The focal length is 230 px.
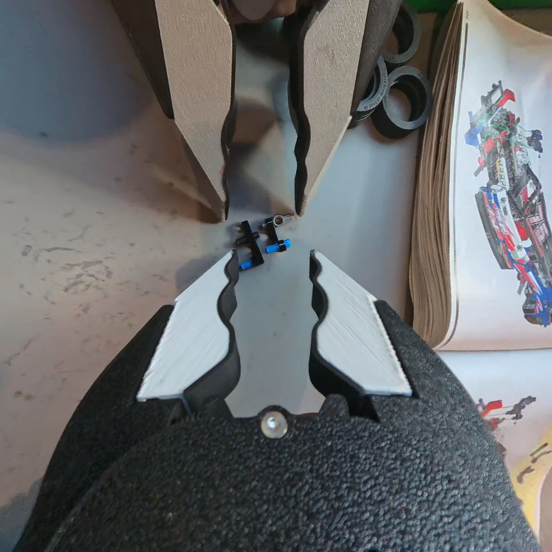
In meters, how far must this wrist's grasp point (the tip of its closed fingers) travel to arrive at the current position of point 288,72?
0.12

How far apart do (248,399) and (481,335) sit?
177 millimetres

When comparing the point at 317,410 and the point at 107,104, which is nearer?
the point at 107,104

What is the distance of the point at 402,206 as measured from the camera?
186 millimetres

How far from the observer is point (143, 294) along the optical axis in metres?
0.15

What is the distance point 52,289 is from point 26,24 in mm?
145

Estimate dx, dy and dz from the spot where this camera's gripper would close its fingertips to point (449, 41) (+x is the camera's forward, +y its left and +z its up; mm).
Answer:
(8, -121, 149)

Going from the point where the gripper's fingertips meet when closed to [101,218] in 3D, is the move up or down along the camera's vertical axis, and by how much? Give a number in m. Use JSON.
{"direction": "up", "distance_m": 0.021}

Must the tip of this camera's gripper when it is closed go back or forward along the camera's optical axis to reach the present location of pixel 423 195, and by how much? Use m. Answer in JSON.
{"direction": "forward", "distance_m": 0.025}

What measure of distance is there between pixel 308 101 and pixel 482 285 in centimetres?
16.7

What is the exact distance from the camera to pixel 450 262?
156mm

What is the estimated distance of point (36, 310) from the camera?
13.9cm

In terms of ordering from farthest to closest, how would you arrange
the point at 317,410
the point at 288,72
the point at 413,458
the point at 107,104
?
the point at 317,410 > the point at 288,72 > the point at 107,104 > the point at 413,458

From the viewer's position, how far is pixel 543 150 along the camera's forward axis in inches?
7.54

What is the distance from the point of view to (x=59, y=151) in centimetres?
13.4

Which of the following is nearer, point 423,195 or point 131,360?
point 131,360

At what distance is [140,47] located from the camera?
0.268 ft

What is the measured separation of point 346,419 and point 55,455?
0.211 feet

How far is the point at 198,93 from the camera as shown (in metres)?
0.09

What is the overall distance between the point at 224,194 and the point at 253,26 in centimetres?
11.9

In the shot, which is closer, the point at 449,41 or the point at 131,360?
the point at 131,360

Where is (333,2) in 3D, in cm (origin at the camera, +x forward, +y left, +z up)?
(8.3, -2.0, 9.8)

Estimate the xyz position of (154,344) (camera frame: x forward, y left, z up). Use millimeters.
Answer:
(75, 39, -22)

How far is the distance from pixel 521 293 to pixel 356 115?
175 mm

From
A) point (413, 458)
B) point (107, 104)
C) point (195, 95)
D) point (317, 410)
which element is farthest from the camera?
point (317, 410)

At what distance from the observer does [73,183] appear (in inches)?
5.41

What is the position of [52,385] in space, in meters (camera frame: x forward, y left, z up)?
(0.144, 0.139, -0.068)
